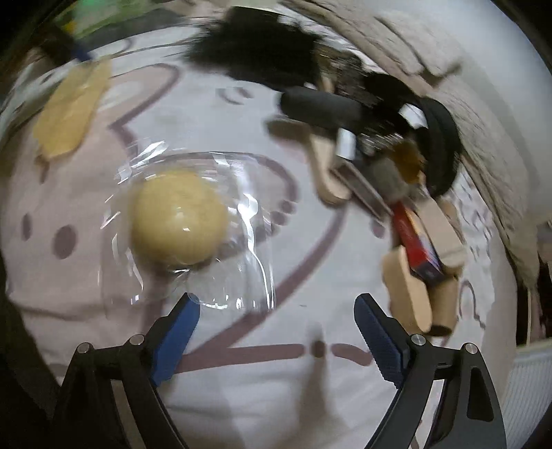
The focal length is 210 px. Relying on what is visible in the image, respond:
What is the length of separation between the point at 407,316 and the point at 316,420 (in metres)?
0.119

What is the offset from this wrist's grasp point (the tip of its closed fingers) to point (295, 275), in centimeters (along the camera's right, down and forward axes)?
(1.2, -0.9, 2.4)

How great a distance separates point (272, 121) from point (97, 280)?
212mm

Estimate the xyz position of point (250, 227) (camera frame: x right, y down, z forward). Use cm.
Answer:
(-2.0, -0.8, 15.2)

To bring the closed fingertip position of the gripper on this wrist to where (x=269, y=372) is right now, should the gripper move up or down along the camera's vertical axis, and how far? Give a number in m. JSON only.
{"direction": "down", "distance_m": 0.051}

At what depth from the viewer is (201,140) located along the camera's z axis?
16.1 cm

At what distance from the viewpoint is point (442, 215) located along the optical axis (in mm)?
214

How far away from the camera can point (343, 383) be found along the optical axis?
0.134 m

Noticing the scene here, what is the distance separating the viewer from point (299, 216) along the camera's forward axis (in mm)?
173

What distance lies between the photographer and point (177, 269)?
0.121 metres

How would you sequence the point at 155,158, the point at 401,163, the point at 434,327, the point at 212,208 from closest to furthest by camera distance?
1. the point at 212,208
2. the point at 155,158
3. the point at 434,327
4. the point at 401,163

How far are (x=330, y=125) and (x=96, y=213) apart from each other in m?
0.225

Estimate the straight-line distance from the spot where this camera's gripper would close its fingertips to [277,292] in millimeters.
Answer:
14

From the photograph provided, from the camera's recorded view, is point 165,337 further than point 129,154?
No

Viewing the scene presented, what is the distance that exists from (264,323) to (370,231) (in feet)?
0.457

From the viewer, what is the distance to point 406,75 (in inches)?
19.57

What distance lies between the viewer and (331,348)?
0.468 feet

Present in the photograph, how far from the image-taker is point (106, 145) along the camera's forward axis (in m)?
0.122

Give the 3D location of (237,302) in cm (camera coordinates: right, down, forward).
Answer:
(-2.6, 4.1, 13.0)

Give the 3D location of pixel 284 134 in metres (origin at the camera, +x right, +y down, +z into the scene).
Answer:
(0.006, -0.106, 0.200)

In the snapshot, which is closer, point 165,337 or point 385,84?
point 165,337

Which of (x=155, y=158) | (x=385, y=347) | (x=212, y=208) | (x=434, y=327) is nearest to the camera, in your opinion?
(x=385, y=347)

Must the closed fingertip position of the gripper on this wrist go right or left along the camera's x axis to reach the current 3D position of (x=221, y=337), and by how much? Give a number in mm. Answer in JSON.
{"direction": "left", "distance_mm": 36}

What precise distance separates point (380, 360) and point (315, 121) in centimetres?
20.6

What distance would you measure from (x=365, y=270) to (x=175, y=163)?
7.27 inches

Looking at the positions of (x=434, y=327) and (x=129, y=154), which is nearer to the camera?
(x=129, y=154)

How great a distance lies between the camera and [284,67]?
0.217m
